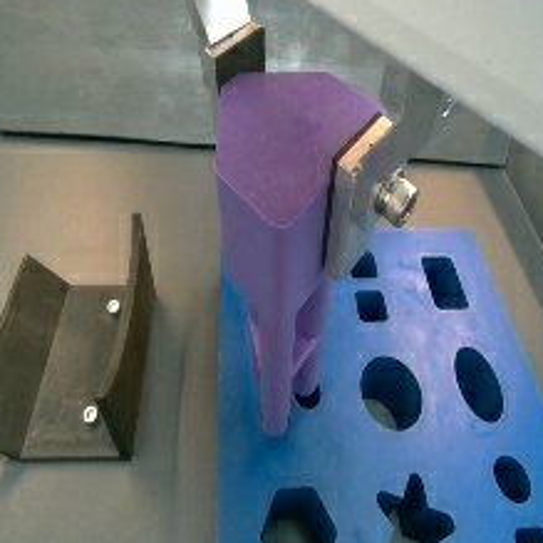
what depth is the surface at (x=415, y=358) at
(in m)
0.284 metres
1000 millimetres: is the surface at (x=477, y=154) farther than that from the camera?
no
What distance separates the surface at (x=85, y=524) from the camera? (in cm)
25.9 centimetres
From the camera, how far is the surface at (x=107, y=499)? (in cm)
26.8 centimetres
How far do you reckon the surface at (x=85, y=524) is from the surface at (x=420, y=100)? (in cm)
28.1 centimetres
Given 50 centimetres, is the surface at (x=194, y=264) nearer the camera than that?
yes
